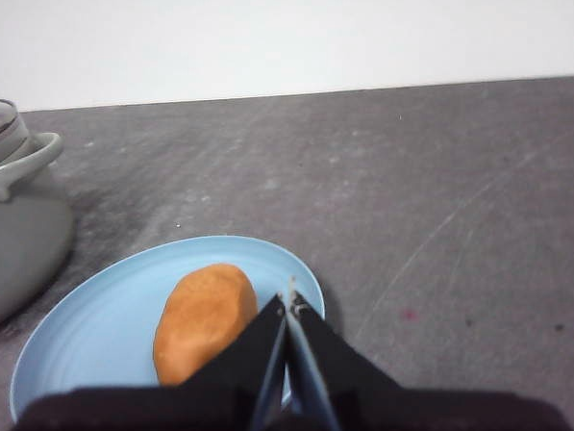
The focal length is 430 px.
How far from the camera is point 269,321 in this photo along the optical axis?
106 mm

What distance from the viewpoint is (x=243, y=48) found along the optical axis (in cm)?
74.9

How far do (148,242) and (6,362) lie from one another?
0.152 m

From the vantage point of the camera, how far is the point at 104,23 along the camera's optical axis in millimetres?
776

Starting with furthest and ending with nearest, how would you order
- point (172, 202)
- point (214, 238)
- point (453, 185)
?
point (172, 202), point (453, 185), point (214, 238)

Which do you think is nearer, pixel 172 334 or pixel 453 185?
pixel 172 334

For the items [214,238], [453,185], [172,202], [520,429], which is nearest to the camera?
[520,429]

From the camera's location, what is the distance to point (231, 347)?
0.306 ft

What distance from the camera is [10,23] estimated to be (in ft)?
2.662

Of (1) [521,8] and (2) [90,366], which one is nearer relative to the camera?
(2) [90,366]

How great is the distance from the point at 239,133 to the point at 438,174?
31.0 centimetres

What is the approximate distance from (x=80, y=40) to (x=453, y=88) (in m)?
0.664

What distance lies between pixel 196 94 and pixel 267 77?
14.7 centimetres

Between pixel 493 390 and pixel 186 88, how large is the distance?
0.736 m

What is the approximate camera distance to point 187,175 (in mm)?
546

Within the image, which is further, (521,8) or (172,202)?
(521,8)

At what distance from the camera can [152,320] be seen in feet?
1.056

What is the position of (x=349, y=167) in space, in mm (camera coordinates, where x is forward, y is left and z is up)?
(500, -72, 55)

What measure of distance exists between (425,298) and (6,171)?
1.006 feet

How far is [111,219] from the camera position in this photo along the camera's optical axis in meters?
0.473

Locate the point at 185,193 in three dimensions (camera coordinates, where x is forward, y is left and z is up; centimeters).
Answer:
(50.4, 11.8, 2.5)

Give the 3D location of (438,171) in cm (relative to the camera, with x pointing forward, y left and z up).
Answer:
(45.9, -16.1, 4.6)

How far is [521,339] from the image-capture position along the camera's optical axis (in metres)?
0.267
